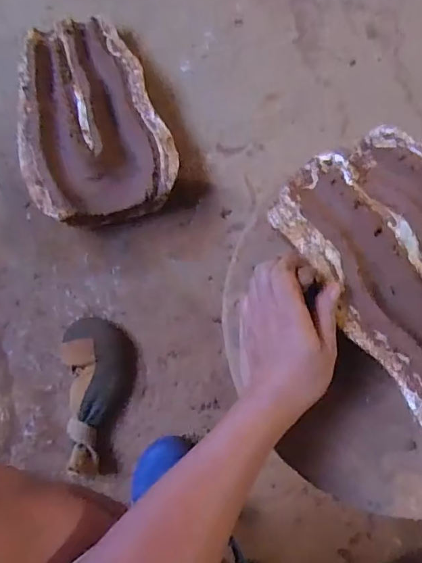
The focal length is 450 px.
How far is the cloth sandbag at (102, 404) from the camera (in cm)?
68.6
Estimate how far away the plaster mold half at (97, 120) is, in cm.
73.2
